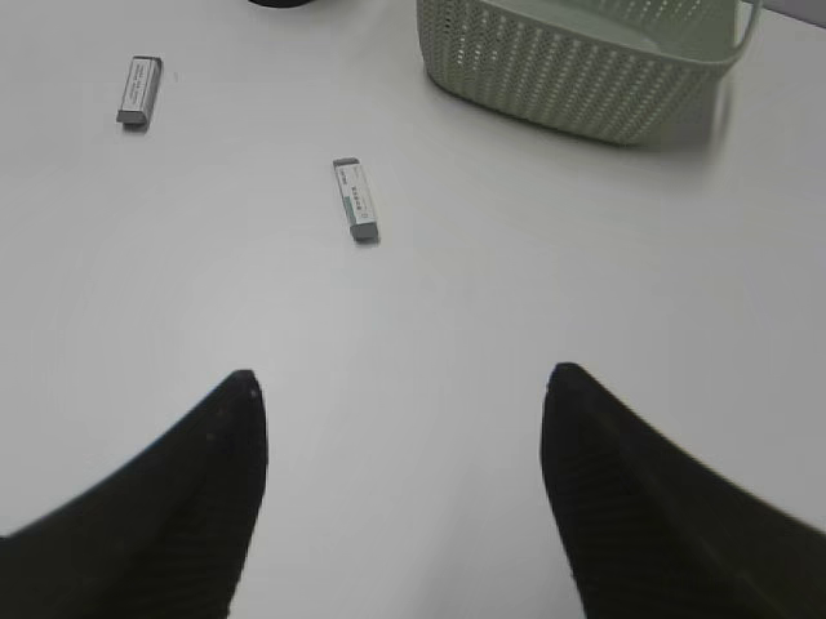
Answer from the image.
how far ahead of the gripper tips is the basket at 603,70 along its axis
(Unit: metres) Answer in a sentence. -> In the gripper's forward direction, the gap from the tips to the basket at 603,70 measures 0.293 m.
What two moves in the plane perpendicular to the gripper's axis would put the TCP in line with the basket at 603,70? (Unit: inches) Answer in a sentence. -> The alignment correction needed for the basket at 603,70 in the gripper's own frame is 4.7 in right and 1.3 in up.
